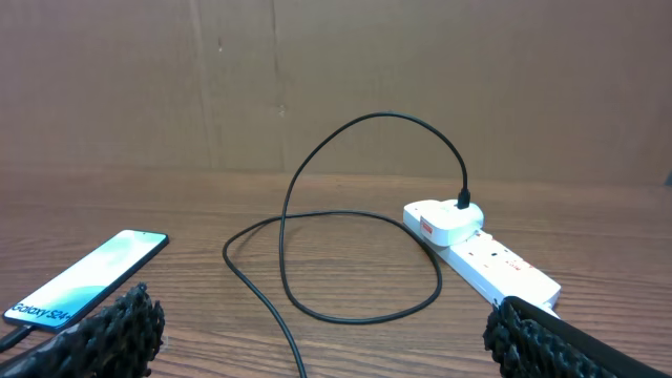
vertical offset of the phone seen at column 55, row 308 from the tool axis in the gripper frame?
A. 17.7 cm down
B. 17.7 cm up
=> A
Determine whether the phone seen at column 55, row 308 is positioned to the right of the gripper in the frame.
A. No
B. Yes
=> A
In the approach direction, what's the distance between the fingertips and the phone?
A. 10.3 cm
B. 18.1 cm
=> B
